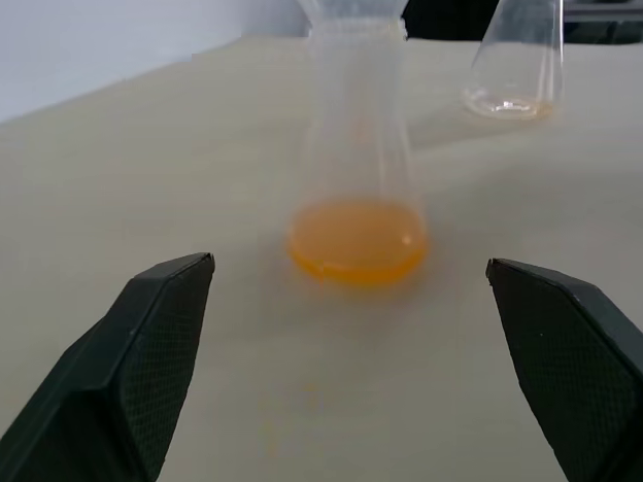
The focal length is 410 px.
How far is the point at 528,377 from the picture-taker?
81 millimetres

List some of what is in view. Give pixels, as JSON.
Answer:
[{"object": "larger clear flask", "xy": [514, 58]}]

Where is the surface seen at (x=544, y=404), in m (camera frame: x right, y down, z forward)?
(0.042, 0.031, 0.075)

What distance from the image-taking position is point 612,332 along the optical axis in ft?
0.21

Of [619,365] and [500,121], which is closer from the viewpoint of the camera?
[619,365]

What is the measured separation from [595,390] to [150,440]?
71 millimetres

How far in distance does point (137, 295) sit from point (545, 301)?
75 millimetres

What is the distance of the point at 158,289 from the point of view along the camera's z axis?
71mm

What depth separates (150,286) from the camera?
71 millimetres

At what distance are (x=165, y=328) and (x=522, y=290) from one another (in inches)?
2.85

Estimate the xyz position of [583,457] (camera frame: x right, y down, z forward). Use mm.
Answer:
(43, 35, 65)

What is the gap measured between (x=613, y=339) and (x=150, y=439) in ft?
0.25

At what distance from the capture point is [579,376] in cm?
6.5

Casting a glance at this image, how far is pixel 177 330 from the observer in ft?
0.24

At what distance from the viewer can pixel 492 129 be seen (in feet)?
1.27

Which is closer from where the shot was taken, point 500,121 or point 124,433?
point 124,433

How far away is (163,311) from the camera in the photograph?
0.226ft
